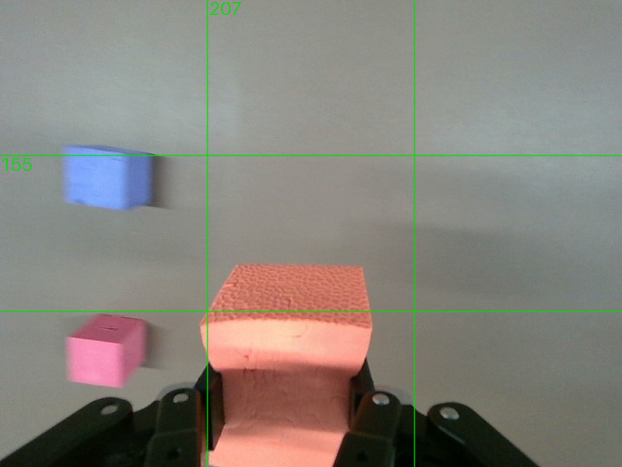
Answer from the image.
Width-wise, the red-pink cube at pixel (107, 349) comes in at 97 millimetres.
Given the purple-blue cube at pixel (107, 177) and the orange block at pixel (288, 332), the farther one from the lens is the purple-blue cube.
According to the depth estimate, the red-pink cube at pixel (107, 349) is 428 millimetres from the camera.
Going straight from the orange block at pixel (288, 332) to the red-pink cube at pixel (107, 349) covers 384 millimetres.
